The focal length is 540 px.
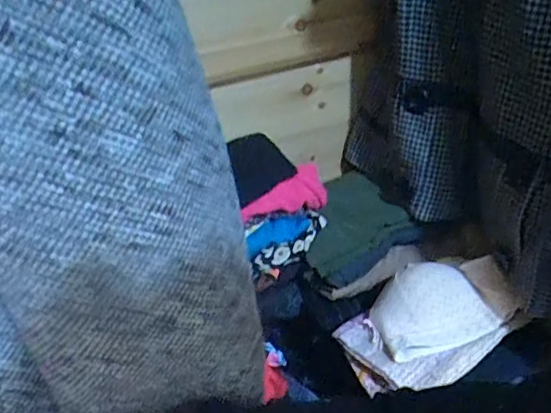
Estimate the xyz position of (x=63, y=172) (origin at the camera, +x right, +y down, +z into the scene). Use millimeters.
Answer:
(-96, -15, 242)

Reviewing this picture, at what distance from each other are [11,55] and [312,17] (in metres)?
0.674

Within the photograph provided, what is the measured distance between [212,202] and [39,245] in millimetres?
101

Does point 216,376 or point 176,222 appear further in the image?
point 216,376

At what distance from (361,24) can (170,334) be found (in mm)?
644

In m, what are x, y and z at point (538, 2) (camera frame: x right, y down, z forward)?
(0.267, -0.207, 0.548)

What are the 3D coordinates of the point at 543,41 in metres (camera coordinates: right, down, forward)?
(0.280, -0.172, 0.560)

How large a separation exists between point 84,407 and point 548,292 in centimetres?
54.0

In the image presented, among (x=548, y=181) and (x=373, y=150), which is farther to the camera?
(x=373, y=150)

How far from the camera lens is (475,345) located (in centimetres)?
69.8

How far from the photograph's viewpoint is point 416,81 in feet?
2.554

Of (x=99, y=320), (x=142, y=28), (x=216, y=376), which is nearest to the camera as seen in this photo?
(x=142, y=28)

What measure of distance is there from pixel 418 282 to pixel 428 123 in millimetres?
218

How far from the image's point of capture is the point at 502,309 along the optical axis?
696 millimetres

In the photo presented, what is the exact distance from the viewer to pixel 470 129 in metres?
0.720

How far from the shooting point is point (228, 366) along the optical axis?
347 millimetres

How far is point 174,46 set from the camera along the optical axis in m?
0.266

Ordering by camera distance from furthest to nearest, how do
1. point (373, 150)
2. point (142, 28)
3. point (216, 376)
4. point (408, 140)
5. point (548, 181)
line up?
point (373, 150) → point (408, 140) → point (548, 181) → point (216, 376) → point (142, 28)

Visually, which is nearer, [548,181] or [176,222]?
[176,222]

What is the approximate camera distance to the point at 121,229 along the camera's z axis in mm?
267

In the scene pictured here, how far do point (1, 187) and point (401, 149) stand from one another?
655mm

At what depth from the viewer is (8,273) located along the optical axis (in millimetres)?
256

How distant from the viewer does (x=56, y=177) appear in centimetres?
24.2
